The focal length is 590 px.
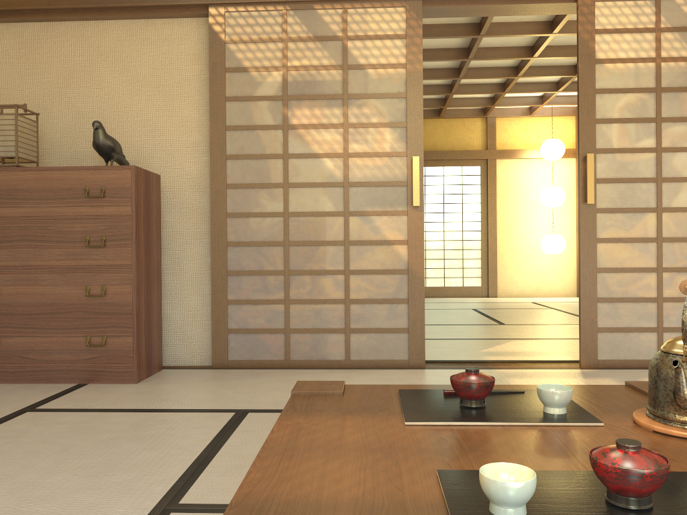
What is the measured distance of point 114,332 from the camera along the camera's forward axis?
10.6 ft

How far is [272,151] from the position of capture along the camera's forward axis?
145 inches

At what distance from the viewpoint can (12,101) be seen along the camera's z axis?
12.7 feet

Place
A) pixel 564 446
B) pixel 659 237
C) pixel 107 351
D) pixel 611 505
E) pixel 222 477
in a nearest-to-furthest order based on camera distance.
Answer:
pixel 611 505
pixel 564 446
pixel 222 477
pixel 107 351
pixel 659 237

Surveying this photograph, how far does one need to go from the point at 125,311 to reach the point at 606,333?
2804 millimetres

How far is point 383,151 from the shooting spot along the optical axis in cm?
366

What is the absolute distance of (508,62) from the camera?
724cm

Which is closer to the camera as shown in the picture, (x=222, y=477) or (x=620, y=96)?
(x=222, y=477)

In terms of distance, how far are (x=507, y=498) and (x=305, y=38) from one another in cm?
338

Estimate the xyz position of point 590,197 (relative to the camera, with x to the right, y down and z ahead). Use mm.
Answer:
(1473, -358, 3545)

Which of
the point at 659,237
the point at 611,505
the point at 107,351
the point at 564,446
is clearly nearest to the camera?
the point at 611,505

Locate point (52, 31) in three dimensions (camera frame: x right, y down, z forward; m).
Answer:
(-1.88, -1.47, 3.85)

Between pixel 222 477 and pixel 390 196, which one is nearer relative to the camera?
pixel 222 477

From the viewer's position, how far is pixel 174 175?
382 cm

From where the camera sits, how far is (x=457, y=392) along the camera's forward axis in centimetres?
133

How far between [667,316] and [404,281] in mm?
1591

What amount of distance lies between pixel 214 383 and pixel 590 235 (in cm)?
237

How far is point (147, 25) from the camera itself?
382cm

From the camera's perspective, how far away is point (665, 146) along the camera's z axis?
358 centimetres

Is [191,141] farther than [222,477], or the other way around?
[191,141]

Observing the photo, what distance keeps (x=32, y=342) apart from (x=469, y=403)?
278cm

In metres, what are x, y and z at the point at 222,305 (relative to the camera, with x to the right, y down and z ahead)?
(-0.75, 0.30, 3.70)

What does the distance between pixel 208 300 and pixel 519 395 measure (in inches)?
106
